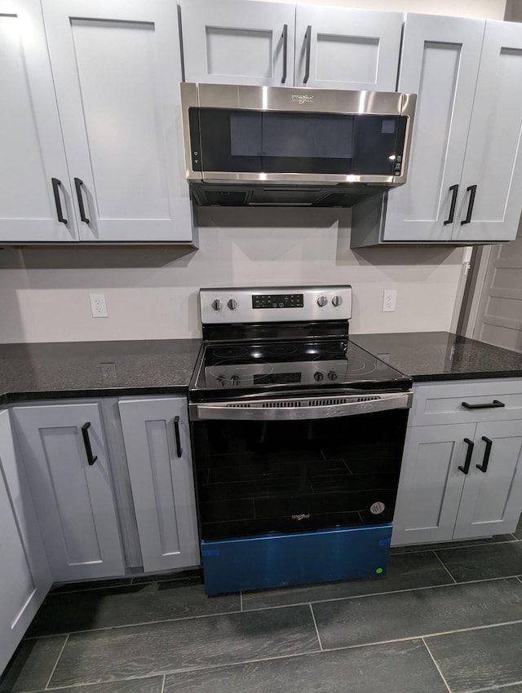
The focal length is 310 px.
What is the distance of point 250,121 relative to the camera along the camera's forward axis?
1.07 m

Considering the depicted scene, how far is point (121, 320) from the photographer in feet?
5.26

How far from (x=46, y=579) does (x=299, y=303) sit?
5.17ft

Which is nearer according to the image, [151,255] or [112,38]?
[112,38]

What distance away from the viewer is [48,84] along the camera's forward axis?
1.07m

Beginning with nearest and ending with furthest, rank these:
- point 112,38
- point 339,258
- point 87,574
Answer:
point 112,38 < point 87,574 < point 339,258

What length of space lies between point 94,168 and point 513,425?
1.97 metres

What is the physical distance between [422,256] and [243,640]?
1.92m

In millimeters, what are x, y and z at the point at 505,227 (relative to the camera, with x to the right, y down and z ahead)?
(1080, -525, 1360)

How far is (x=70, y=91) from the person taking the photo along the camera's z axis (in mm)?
1078

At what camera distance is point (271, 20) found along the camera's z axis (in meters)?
1.06

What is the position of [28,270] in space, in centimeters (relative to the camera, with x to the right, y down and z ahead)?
(-114, -37, 150)

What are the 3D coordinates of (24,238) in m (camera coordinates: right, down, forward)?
(-0.91, -0.42, 1.19)

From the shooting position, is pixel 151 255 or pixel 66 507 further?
pixel 151 255

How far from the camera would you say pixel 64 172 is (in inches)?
45.0

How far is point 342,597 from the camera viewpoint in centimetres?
129

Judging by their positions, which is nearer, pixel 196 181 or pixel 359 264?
pixel 196 181

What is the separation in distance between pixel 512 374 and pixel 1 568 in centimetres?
192

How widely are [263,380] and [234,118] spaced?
914 mm

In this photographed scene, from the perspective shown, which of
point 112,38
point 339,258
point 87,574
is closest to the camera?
point 112,38

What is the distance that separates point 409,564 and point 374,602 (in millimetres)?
276

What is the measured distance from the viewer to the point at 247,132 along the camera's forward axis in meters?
1.07

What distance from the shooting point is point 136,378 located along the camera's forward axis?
44.3 inches
